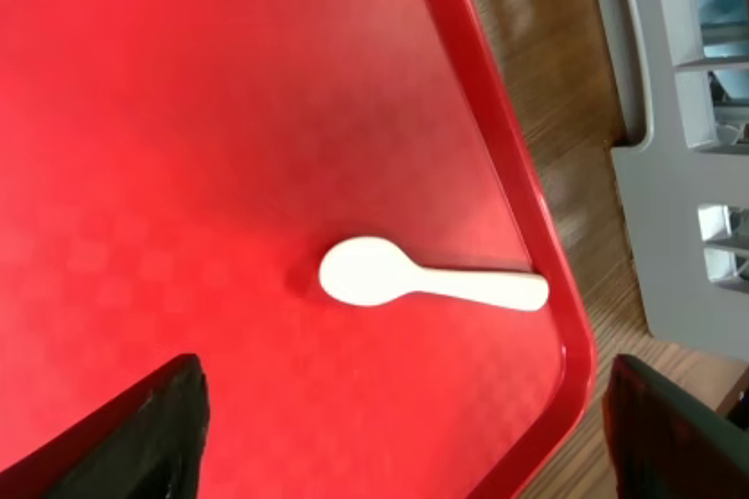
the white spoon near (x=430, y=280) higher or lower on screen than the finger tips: higher
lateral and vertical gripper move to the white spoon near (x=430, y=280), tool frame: right 1.0 centimeters, down 10.9 centimeters
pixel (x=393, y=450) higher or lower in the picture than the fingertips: lower
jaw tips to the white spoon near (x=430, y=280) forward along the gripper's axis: 17.7 centimeters
